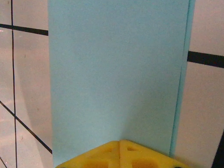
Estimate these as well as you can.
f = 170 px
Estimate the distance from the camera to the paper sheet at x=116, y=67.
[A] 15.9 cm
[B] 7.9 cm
[B]
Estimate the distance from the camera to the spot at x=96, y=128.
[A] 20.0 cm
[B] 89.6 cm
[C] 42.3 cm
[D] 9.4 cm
[D]
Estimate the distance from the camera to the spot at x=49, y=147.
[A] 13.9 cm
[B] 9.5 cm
[A]
